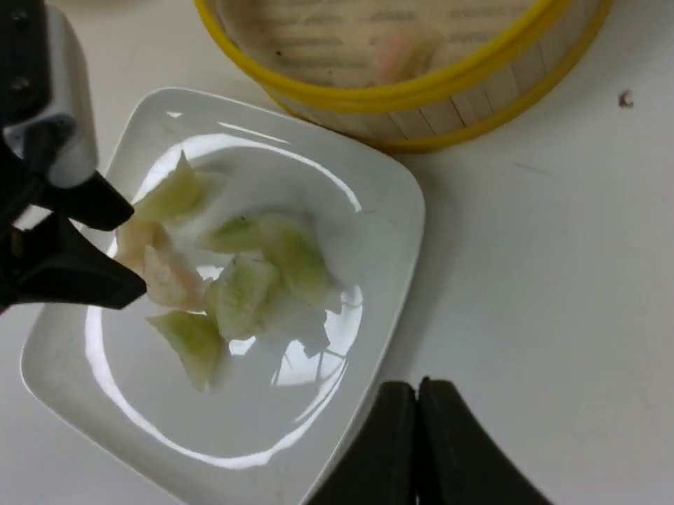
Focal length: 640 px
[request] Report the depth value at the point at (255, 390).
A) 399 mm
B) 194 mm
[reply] A
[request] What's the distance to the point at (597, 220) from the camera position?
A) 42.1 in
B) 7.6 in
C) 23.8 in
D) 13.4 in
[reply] D
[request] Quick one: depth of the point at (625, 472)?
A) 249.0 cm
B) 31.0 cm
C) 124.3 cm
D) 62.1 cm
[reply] B
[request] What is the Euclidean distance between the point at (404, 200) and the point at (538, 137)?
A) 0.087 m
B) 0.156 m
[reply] A
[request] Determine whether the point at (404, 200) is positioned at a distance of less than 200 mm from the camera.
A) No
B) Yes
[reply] A
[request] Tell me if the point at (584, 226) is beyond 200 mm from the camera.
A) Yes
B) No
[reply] A
